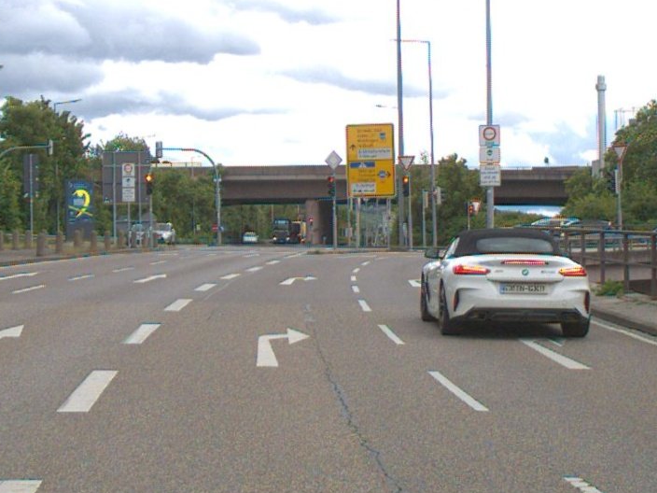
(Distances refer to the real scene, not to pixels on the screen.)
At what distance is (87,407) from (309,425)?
1.93 m

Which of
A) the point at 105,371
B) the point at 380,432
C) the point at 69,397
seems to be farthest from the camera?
the point at 105,371

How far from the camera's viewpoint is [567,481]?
8691mm

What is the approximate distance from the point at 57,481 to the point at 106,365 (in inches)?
259

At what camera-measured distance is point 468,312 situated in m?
18.2

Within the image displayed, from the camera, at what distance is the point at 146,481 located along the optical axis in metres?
8.53

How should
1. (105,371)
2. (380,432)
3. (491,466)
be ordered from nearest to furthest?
(491,466) → (380,432) → (105,371)

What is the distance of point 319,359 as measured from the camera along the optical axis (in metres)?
15.9

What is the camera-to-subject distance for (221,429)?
421 inches

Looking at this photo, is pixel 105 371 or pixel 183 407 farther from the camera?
pixel 105 371

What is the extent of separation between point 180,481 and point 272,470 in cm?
71

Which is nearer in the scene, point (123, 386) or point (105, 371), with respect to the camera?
point (123, 386)

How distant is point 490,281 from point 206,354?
12.4ft

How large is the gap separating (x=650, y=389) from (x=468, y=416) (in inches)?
103

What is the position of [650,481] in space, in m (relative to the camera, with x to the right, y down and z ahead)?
(1.86, 1.29, 8.75)

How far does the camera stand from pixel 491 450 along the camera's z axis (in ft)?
32.1

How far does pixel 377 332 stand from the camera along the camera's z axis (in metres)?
19.4

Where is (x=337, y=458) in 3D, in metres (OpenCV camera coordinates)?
(0.05, 1.25, 9.38)

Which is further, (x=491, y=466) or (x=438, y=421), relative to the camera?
(x=438, y=421)

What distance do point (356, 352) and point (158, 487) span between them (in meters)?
8.55

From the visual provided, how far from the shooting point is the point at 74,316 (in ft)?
71.7

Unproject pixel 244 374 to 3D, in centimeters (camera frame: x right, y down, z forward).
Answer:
(-80, 116, 1431)

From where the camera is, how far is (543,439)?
33.7ft
